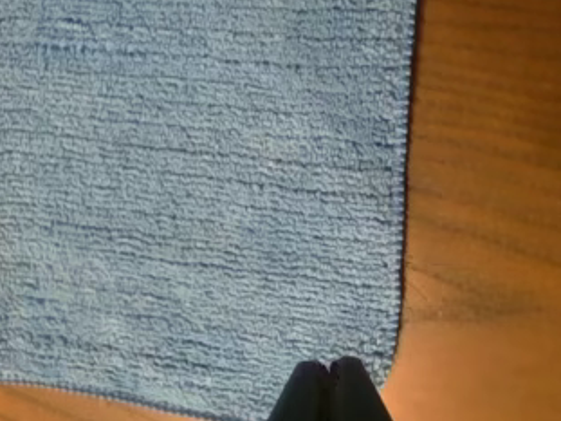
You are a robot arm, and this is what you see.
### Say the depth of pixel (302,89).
Depth: 7 inches.

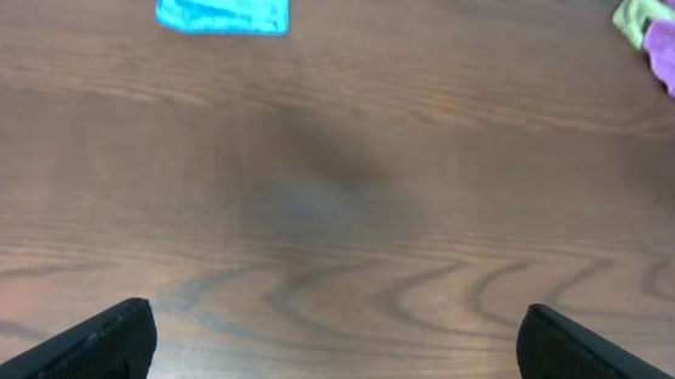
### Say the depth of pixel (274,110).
Depth: 18 inches.

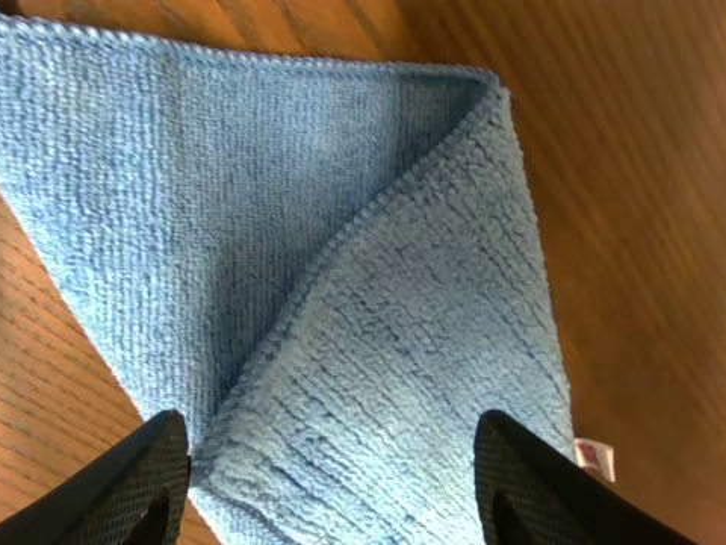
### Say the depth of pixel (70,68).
Depth: 4 inches.

